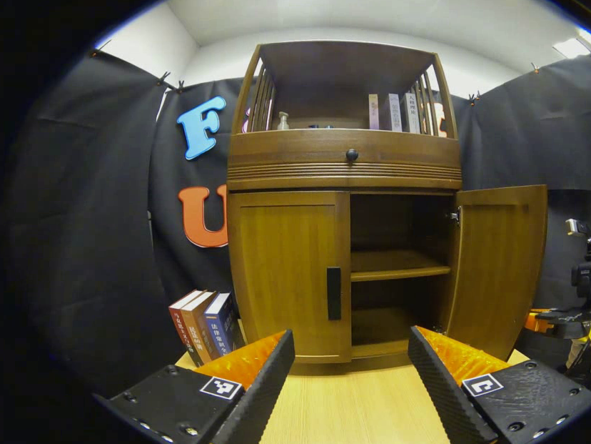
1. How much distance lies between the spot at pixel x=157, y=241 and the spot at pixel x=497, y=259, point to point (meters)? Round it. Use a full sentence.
Measured in 3D, the distance from the spot at pixel x=157, y=241 to the spot at pixel x=497, y=259 is 1.22 meters.
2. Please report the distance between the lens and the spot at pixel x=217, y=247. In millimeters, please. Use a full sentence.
The z-distance from the camera to the spot at pixel x=217, y=247 is 952 millimeters.
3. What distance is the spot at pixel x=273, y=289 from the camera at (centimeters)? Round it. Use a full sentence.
From the lens, the spot at pixel x=273, y=289 is about 50 centimeters away.
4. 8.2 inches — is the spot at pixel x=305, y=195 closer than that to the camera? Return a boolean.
false
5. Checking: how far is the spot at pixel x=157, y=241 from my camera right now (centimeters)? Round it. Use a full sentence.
In this image, the depth of the spot at pixel x=157, y=241 is roughly 94 centimeters.
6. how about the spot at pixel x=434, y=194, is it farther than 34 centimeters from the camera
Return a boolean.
true
